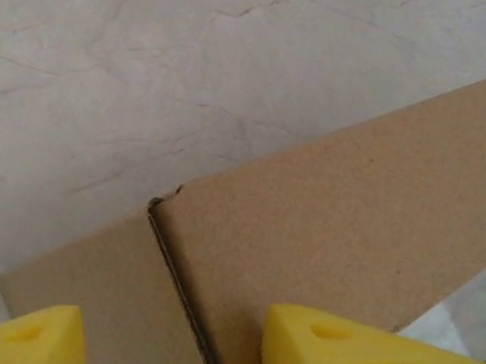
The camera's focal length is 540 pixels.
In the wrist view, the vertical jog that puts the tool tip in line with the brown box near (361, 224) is 0.4 centimeters up.
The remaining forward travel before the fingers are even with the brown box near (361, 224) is 2.7 centimeters.
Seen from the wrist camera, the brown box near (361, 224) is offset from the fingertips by 4.1 centimeters to the right.
